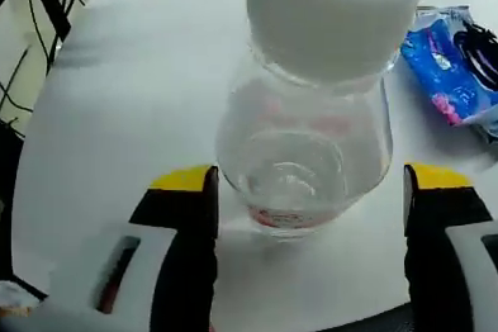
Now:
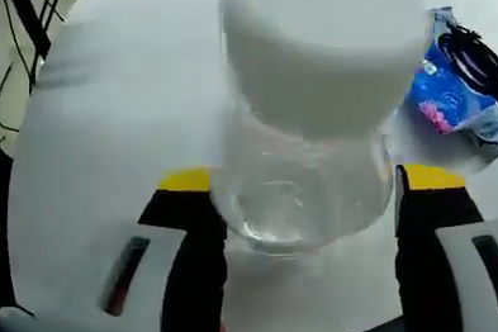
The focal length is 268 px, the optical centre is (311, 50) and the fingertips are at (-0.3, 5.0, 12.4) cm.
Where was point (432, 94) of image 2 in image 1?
[445, 88]
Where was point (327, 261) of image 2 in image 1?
[329, 244]
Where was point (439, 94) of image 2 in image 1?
[451, 88]
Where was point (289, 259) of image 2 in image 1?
[290, 240]
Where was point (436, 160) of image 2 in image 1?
[446, 152]
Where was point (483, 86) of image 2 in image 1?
[494, 83]
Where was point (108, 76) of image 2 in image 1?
[124, 59]
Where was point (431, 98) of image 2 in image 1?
[443, 91]
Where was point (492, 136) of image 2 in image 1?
out of view
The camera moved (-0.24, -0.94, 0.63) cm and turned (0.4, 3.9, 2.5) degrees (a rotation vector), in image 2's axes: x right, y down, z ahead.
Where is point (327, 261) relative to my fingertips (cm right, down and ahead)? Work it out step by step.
Match in image 1: (329, 244)
Lens distortion: too large to triangulate
Depth by eye ≈ 14.1 cm
Right of the camera ≈ 1.1 cm
Down from the camera ≈ 14.4 cm
From the fingertips = (right, down, depth) − fingertips = (1.1, 14.4, 14.1) − (-0.3, 5.0, 12.4) = (1.4, 9.4, 1.7) cm
Between the fingers? no
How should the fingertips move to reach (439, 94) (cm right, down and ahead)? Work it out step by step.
Match in image 1: (451, 88)
Lens distortion: too large to triangulate
Depth by eye ≈ 22.9 cm
Right of the camera ≈ 12.0 cm
Down from the camera ≈ 4.1 cm
From the fingertips = (right, down, depth) − fingertips = (12.0, 4.1, 22.9) − (-0.3, 5.0, 12.4) = (12.3, -0.9, 10.5) cm
Between the fingers? no
